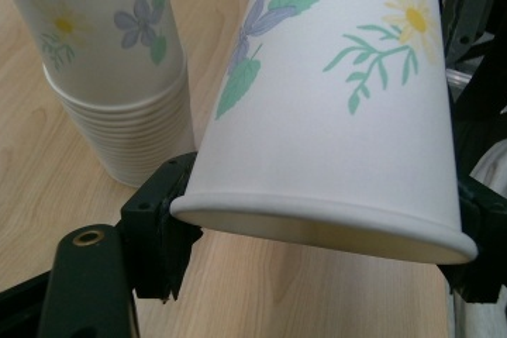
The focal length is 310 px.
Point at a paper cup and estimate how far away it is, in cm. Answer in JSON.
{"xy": [324, 172], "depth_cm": 5.8}
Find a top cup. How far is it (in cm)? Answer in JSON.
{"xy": [109, 44], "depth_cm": 12.7}
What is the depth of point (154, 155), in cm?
19.9
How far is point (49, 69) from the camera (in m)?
0.142
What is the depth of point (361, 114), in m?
0.062
